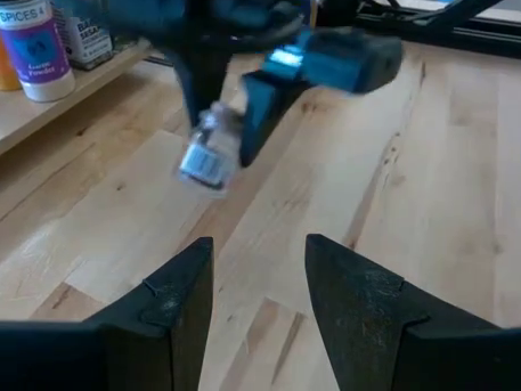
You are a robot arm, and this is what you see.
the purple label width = 4 centimeters.
